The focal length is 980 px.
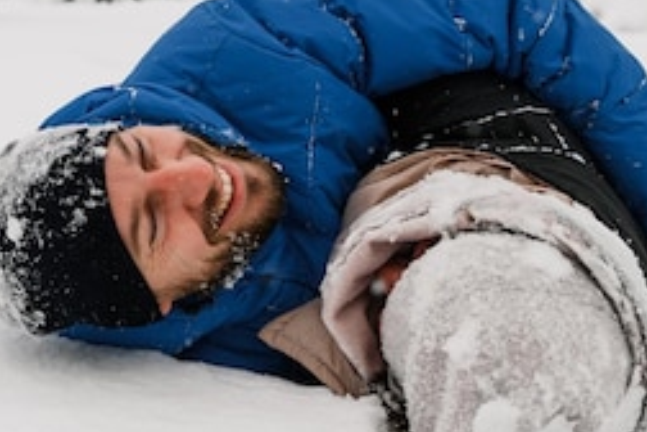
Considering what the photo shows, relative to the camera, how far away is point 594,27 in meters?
1.78

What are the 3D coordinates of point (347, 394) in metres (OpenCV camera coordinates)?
(0.03, 0.25, 1.35)

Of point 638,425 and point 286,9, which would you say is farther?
point 286,9

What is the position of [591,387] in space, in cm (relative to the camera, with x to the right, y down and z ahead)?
(29, 19, 111)

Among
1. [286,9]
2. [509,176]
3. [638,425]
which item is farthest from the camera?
[286,9]

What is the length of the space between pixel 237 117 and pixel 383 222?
40 cm

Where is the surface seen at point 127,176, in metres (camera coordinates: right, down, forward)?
(-0.25, -0.05, 1.22)

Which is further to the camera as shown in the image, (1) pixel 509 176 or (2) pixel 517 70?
(2) pixel 517 70

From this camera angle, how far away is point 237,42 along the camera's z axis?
1617 mm

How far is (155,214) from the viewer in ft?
4.09

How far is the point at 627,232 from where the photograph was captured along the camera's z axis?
146 cm

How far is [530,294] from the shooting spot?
1124 mm

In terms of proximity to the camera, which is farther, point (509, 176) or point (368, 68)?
point (368, 68)

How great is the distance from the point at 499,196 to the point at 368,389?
12.4 inches

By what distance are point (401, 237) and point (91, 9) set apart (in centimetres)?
1204

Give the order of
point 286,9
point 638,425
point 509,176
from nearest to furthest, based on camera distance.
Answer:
point 638,425 < point 509,176 < point 286,9

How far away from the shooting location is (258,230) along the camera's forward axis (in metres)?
1.41

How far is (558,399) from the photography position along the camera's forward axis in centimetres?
108

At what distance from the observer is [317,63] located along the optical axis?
5.40ft

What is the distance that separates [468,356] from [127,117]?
58 centimetres

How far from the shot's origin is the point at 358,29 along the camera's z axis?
1.74 metres

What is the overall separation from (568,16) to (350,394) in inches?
32.1

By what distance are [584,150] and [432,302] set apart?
2.19 feet
